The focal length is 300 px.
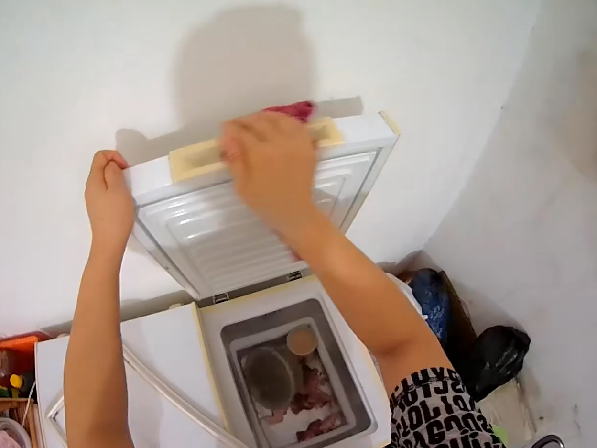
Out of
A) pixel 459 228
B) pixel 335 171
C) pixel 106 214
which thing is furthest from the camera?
pixel 459 228

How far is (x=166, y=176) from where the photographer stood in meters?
0.315

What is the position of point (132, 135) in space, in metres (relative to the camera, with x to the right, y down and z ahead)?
(-0.247, -0.139, 0.380)

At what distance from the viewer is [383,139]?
37.7 centimetres

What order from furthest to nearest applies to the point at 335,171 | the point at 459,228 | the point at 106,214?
the point at 459,228, the point at 335,171, the point at 106,214

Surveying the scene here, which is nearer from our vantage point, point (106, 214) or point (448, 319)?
point (106, 214)

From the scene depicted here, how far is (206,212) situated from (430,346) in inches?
12.70

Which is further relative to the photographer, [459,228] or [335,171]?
[459,228]

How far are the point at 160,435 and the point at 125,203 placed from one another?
1.806ft

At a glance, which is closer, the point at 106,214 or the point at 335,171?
the point at 106,214

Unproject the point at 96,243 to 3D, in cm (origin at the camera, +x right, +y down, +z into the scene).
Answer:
(-21.9, 1.8, 26.5)

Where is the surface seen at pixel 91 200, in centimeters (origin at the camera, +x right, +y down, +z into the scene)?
(-22.8, -3.0, 26.8)

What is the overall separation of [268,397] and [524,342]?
2.962 ft

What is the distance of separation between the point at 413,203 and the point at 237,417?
0.944 m

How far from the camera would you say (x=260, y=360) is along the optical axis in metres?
0.933

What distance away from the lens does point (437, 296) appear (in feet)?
3.266

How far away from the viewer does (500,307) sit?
772mm

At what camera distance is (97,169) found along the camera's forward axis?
27.7cm

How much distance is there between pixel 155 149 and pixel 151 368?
51.9cm

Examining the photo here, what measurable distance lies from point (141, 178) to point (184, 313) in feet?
1.622

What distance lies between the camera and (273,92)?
1.284 feet

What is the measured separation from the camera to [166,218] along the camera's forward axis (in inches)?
13.76

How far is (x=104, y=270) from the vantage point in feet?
0.870
